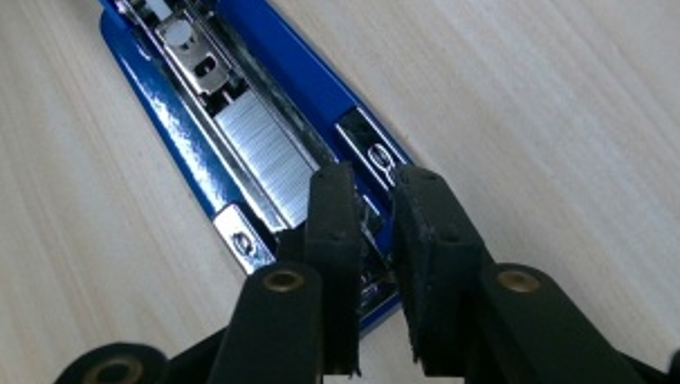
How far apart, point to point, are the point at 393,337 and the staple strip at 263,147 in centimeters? About 6.5 cm
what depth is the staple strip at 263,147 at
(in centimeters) About 13.3 cm
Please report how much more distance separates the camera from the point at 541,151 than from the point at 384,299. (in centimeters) About 3.2 cm
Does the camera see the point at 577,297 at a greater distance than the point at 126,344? Yes
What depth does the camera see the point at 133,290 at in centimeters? About 15.5 cm
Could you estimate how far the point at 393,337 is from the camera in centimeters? About 14.0 cm
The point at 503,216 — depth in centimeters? About 14.0 cm
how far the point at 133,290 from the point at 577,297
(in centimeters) About 13.2 cm
